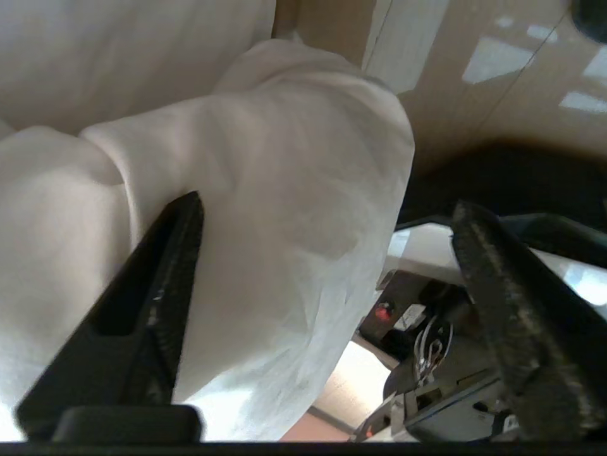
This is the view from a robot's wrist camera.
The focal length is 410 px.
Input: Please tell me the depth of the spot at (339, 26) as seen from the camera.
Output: Approximately 60.4 cm
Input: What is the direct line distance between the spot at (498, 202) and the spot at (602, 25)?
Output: Approximately 24.5 cm
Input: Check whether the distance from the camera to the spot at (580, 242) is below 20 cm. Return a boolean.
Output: False
